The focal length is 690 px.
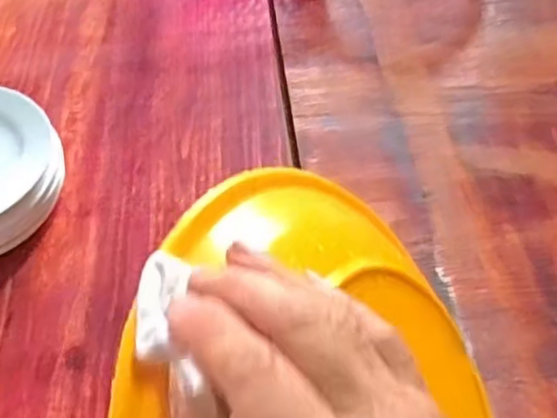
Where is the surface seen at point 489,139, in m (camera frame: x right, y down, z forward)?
(0.189, -0.064, 0.643)

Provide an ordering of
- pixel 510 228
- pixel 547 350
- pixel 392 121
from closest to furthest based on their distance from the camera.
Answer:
pixel 547 350 → pixel 510 228 → pixel 392 121

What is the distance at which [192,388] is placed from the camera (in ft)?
0.694

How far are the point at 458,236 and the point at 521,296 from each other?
0.064 metres

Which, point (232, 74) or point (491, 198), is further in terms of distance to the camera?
point (232, 74)

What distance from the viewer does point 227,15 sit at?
71.6 centimetres

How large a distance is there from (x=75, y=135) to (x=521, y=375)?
40.1 centimetres

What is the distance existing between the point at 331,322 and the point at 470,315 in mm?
319

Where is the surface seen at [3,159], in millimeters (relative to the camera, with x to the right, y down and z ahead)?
(-209, -37, 500)

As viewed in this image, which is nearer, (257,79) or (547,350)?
(547,350)

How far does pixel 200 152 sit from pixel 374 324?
37.0cm

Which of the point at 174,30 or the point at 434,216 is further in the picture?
the point at 174,30

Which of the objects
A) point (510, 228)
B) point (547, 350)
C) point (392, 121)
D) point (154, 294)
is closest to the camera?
point (154, 294)

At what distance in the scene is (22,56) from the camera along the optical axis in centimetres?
66.5

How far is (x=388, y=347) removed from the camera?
0.246m

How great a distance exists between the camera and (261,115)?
0.628m

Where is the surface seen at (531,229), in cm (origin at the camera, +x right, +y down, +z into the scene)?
(20.0, 1.4, 57.6)

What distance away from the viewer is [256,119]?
62.3 centimetres

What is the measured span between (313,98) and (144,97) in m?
0.160

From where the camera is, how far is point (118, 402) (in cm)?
23.1

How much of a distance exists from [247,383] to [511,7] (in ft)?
2.374

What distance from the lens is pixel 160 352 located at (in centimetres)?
22.8

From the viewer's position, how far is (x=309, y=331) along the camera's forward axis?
0.713 ft
